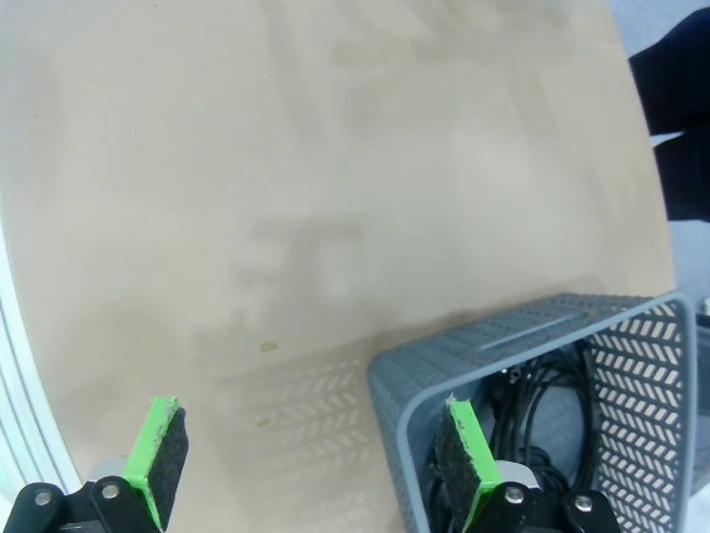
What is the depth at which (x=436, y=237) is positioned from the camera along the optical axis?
34.8 centimetres

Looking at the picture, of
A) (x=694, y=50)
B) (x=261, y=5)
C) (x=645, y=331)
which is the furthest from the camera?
(x=694, y=50)

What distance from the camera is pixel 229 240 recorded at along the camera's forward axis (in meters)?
0.32

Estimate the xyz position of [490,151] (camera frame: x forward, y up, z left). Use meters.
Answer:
(0.354, 0.095, -0.111)

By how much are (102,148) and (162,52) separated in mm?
89

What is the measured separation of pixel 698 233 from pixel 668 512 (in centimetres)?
158.3

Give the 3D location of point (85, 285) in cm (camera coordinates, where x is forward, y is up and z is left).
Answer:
(30.4, -1.3, 20.5)

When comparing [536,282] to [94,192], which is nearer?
[94,192]

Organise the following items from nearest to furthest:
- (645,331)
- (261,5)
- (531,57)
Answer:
(645,331)
(261,5)
(531,57)

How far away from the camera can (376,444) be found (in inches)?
13.56

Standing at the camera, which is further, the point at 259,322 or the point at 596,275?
the point at 596,275

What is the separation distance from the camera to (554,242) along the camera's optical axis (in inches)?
14.40

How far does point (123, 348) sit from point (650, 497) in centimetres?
45.9

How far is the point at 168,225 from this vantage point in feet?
1.03

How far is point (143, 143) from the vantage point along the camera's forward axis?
31.0cm

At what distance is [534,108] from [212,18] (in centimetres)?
28.0

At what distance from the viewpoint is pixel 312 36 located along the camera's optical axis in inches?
12.92

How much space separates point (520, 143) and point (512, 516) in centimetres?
33.8

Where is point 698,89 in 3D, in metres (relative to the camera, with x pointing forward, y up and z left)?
(0.548, 0.293, -0.556)

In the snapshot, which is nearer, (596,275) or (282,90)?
(282,90)

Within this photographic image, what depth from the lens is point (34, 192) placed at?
295mm

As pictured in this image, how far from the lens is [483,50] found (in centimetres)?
35.1

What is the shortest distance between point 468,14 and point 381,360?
302mm
